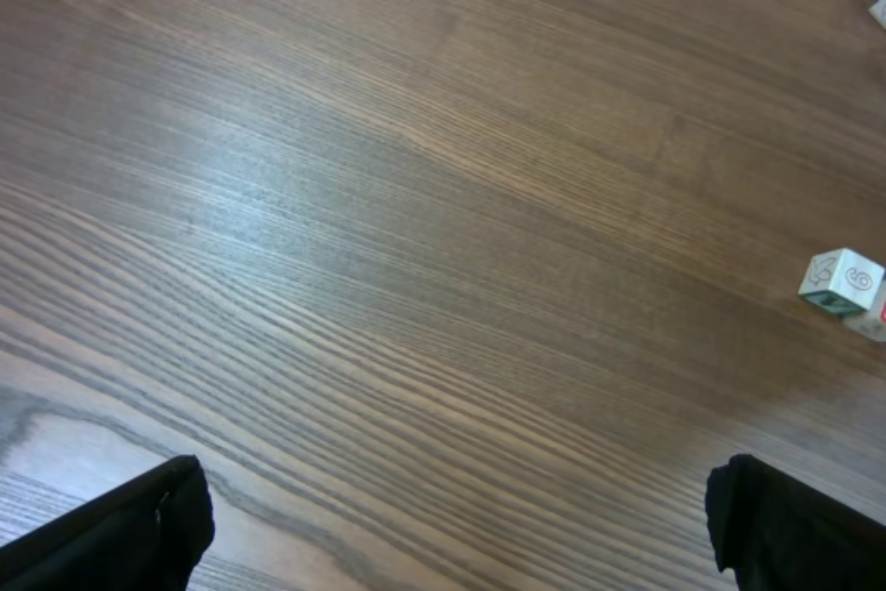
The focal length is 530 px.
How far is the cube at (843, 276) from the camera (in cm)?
33.1
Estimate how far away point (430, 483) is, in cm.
31.9
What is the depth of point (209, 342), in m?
0.320
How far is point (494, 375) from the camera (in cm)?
33.1
